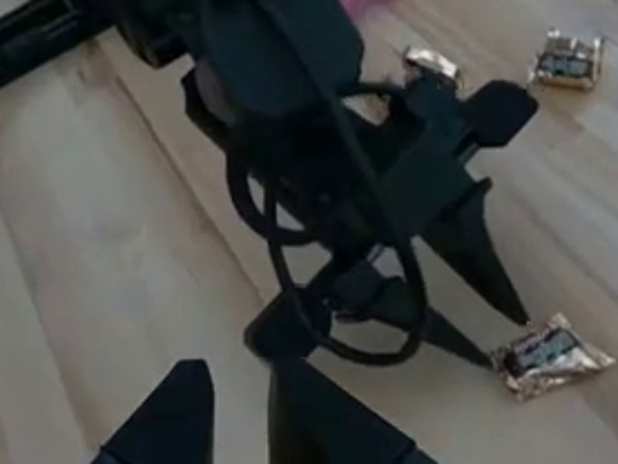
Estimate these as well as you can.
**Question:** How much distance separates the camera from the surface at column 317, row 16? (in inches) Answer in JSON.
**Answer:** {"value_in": 11.9}

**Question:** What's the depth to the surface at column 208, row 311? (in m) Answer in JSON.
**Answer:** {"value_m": 0.461}

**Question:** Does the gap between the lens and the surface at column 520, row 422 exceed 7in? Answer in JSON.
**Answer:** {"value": true}

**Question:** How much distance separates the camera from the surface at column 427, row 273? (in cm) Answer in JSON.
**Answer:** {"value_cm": 45.7}

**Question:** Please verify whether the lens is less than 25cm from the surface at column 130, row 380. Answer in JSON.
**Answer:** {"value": false}

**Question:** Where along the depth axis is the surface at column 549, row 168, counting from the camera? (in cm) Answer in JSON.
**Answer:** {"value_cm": 48.9}

